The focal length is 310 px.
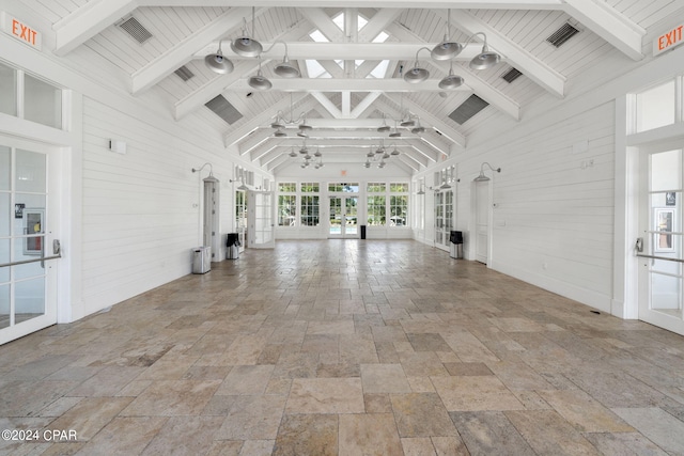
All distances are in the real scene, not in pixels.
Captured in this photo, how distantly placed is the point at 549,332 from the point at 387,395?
7.33 feet

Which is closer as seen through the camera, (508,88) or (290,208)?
(508,88)

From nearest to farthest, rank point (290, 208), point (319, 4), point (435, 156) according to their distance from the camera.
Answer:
point (319, 4) → point (435, 156) → point (290, 208)

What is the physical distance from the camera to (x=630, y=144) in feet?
12.1

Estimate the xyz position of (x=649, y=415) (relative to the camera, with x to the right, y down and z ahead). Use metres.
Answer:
(1.90, 1.16, 1.93)

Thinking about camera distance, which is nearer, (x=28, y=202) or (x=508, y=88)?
(x=28, y=202)

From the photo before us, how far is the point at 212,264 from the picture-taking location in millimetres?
7871

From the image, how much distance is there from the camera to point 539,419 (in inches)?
74.5

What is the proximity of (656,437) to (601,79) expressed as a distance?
4.20 m

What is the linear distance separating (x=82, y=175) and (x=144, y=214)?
1316 mm

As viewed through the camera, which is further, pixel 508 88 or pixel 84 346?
pixel 508 88

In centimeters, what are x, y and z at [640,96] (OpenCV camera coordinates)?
(352, -155, 368)

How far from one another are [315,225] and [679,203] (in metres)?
12.9

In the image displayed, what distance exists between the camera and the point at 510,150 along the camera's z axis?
20.8ft

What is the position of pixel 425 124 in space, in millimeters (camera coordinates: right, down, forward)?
(2550, -3151, 9492)

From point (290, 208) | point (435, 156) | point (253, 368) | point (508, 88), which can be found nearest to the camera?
point (253, 368)

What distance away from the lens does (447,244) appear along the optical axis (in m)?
10.2

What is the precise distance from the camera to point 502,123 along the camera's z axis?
6598 millimetres

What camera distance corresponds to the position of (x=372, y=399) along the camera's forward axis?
2082 mm

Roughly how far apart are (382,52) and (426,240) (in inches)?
344

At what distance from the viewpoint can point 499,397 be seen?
2115 mm

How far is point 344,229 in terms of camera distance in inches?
605

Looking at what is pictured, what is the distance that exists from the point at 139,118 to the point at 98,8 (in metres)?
1.67
